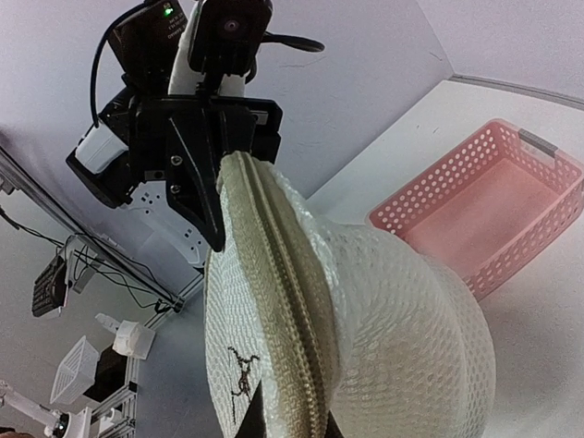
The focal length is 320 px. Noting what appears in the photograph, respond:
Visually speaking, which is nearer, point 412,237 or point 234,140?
point 234,140

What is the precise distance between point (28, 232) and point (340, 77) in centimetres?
99.4

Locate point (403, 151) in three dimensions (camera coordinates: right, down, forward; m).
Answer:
(0.256, -0.156, 0.690)

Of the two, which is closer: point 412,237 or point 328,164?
point 412,237

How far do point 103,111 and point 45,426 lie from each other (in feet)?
3.04

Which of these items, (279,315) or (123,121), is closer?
(279,315)

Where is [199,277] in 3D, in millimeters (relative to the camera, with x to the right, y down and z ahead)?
(-260, 164, 853)

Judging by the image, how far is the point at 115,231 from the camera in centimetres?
72.9

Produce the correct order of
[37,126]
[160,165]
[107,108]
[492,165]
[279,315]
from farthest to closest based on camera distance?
1. [37,126]
2. [492,165]
3. [107,108]
4. [160,165]
5. [279,315]

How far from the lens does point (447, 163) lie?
469 mm

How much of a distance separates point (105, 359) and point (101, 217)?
2.482ft

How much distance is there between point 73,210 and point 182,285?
36.8 centimetres

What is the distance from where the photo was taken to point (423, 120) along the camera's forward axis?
71.1 cm

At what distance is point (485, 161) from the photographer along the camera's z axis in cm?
47.2

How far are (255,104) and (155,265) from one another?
0.72m

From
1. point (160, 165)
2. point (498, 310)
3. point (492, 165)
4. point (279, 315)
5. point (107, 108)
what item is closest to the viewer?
point (279, 315)

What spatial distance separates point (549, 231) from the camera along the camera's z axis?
316 millimetres

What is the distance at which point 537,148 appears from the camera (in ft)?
1.17

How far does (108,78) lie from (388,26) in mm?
693

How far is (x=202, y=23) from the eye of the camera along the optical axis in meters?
0.13

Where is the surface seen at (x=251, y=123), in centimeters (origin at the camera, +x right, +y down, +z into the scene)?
(-2.3, -5.5, 17.7)

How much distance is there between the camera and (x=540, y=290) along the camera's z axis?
311 millimetres

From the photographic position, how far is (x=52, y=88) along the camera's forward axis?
537 mm
